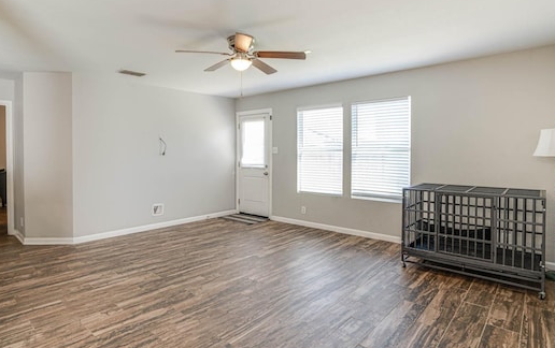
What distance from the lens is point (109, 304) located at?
9.30 feet

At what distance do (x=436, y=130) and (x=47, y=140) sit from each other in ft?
17.6

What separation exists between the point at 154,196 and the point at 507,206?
15.9 ft

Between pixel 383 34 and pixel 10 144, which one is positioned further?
pixel 10 144

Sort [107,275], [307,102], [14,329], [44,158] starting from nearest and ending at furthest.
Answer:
[14,329] < [107,275] < [44,158] < [307,102]

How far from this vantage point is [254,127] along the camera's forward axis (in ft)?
21.9

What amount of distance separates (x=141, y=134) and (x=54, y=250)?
214cm

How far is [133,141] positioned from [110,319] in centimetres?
335

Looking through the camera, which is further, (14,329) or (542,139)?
(542,139)

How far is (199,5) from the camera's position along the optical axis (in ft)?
8.45

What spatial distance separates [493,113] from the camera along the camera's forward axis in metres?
4.12

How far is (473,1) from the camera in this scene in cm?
268

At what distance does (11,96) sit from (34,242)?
2.32m

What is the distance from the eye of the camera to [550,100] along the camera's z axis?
12.5 ft

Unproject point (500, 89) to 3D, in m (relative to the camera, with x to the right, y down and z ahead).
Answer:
(2.56, -0.98, 4.07)

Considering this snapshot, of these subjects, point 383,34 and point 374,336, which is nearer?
point 374,336

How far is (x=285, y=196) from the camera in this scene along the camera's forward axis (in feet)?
20.4

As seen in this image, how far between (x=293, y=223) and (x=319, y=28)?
3.75 metres

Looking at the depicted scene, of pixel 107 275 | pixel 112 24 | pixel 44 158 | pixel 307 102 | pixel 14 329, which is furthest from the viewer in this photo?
pixel 307 102

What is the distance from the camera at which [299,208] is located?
6.06 m

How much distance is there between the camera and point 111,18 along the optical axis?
109 inches

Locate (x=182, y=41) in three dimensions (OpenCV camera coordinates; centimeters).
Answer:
(-98, -136, 334)

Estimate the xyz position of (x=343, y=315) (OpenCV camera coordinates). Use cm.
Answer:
(53, 116, 279)
